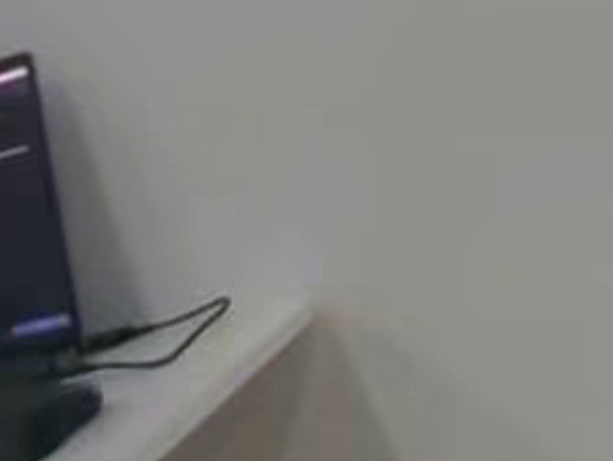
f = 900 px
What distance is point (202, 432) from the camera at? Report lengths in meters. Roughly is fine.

0.84

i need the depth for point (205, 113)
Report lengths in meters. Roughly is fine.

0.78

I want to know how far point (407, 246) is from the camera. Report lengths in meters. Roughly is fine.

0.73

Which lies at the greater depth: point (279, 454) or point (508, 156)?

point (279, 454)

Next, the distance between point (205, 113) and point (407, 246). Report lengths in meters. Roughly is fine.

0.20

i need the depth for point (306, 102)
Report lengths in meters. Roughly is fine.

0.74

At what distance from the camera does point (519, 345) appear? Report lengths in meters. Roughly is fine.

0.71

